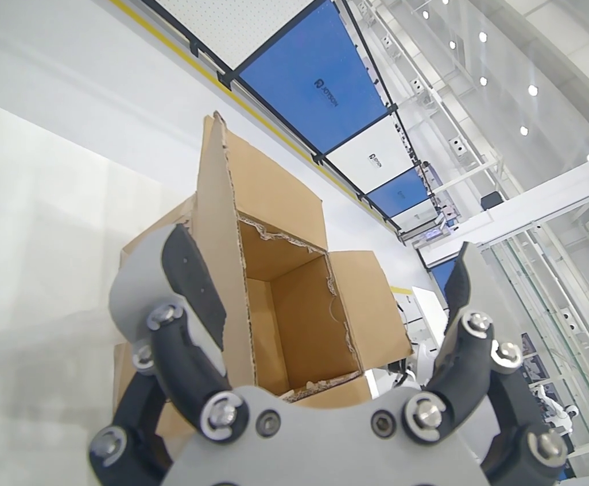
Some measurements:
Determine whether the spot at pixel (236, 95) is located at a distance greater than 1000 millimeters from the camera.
yes

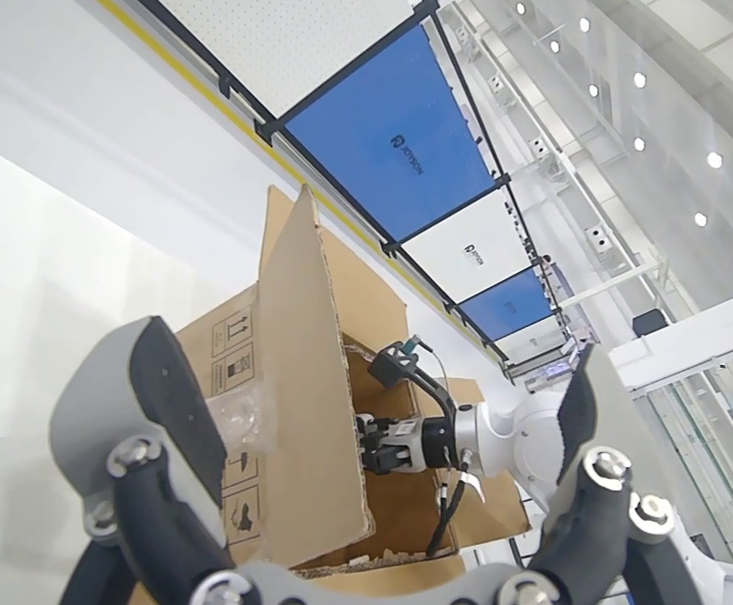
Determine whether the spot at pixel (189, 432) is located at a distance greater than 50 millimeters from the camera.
yes

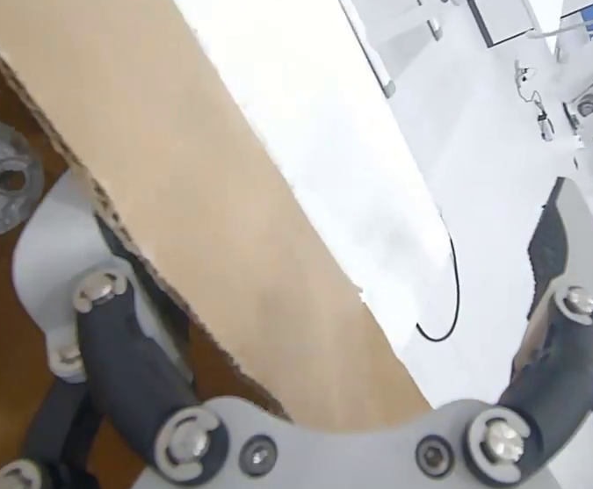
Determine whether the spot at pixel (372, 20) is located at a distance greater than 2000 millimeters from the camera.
no

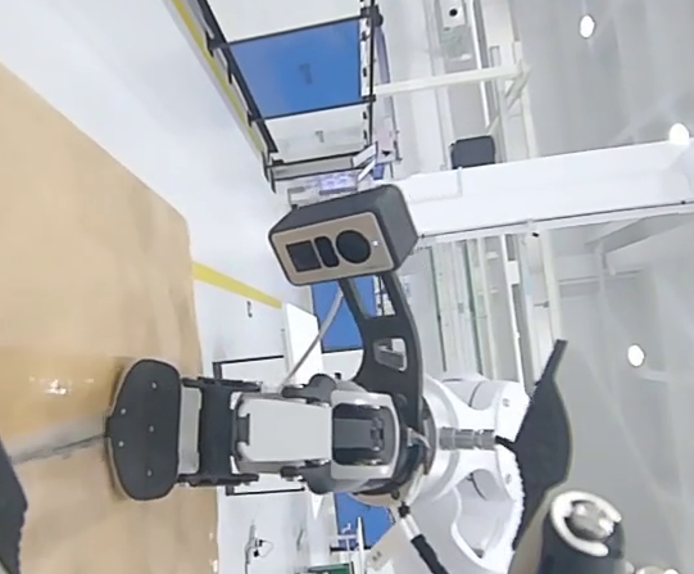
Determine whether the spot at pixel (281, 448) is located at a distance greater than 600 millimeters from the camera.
no

